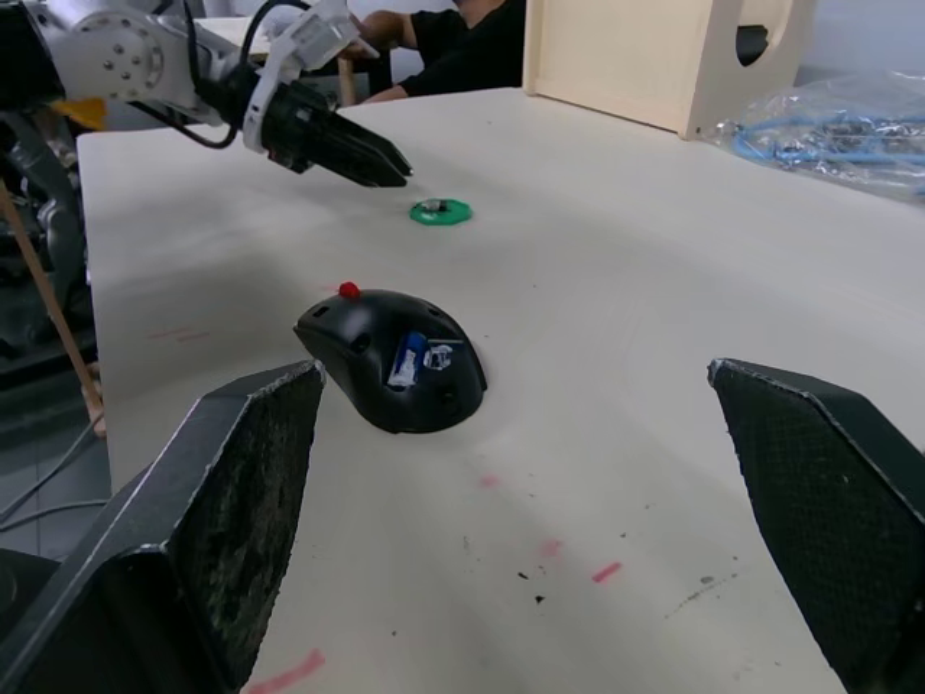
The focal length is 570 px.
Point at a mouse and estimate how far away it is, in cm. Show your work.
Location: (402, 360)
Edges: (348, 397), (447, 315)
Apparent span = sqrt((447 - 348)^2 + (397 - 315)^2) = 129 px
Actual span ≈ 6.0 cm
Distance = focal length * actual span / apparent span = 570 * 6.0 / 129 = 26.5 cm
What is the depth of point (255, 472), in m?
0.07
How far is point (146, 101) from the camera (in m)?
0.39
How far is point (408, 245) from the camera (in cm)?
38.8
